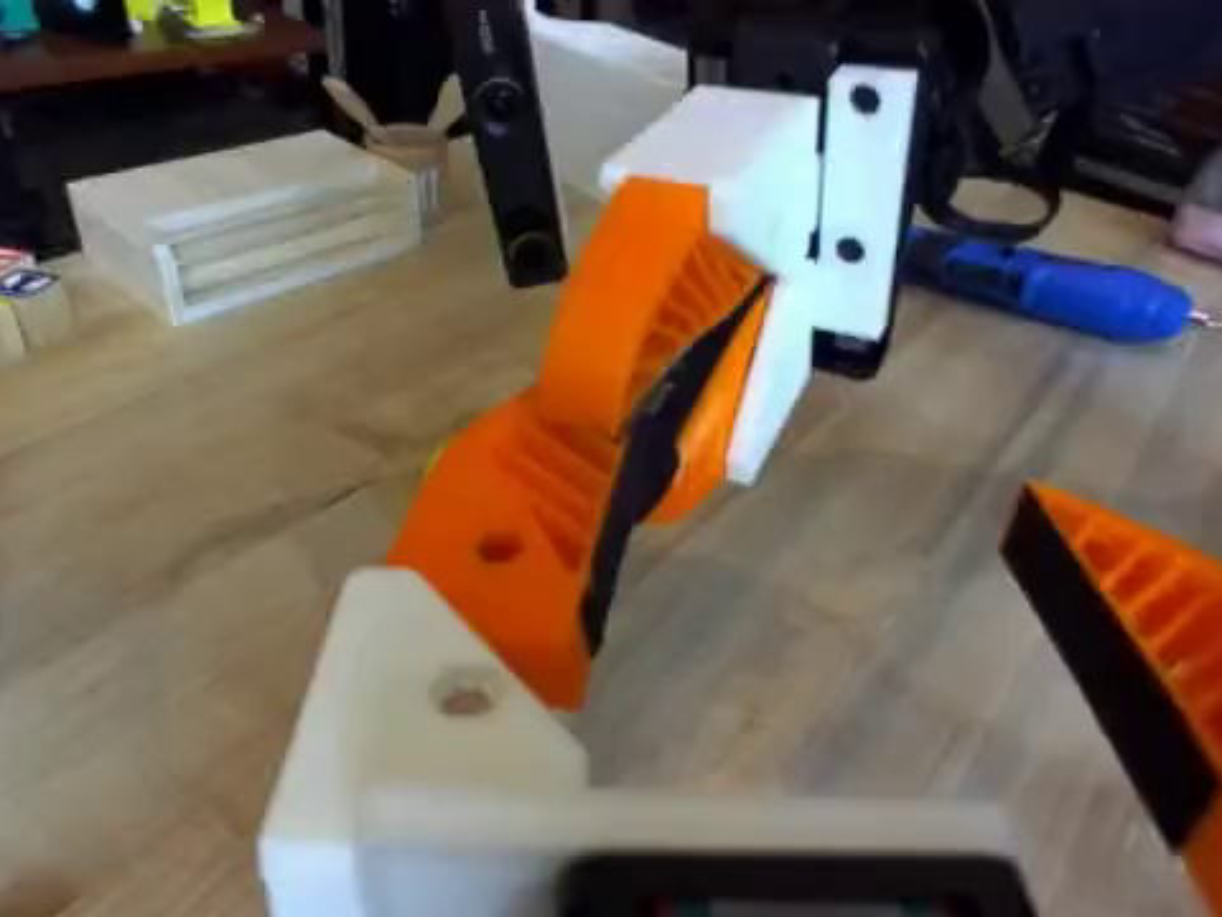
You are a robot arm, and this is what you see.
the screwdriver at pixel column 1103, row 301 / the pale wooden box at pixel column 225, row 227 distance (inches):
22
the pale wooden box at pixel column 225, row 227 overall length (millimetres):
212
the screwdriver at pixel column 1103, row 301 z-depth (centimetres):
61
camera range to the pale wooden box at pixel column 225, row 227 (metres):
0.57
